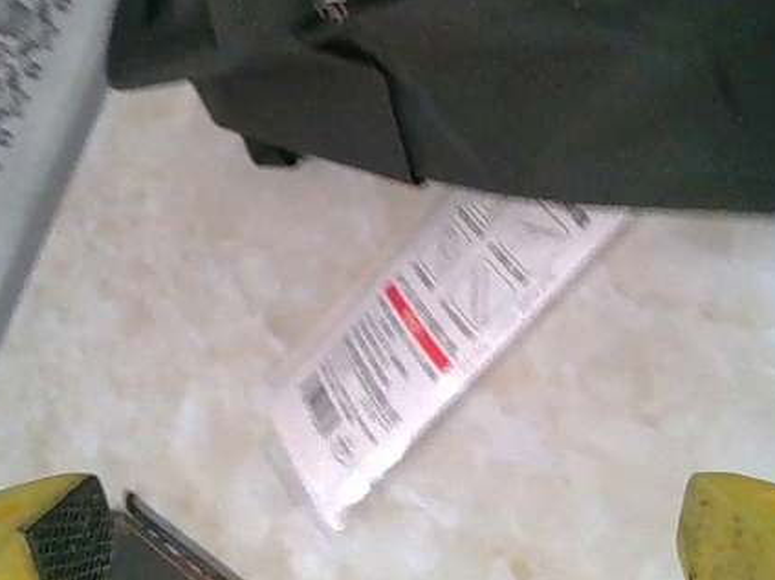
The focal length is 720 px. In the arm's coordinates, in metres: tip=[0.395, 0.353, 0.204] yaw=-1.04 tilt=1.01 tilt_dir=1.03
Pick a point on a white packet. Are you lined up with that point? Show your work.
White packet: pixel (427, 341)
Where the gripper would land if lowered straight down: (746, 518)
Error right in the picture ≈ -0.121 m
Error up in the picture ≈ 0.077 m
Picture right, in the arm's axes = (cos(yaw), sin(yaw)) = (cos(-1.04), sin(-1.04)) = (0.506, -0.862)
Picture up, in the arm's axes = (-sin(yaw), cos(yaw)) = (0.862, 0.506)
Move = error right · picture right + error up · picture up = -0.121 · (0.506, -0.862) + 0.077 · (0.862, 0.506) = (0.005, 0.143) m
Target = tip + move = (0.395, 0.353) + (0.005, 0.143) = (0.400, 0.496) m
Distance to move = √(0.005² + 0.143²) = 0.143 m
Lined up (within 0.02 m)? 0.143 ≥ 0.02, so no
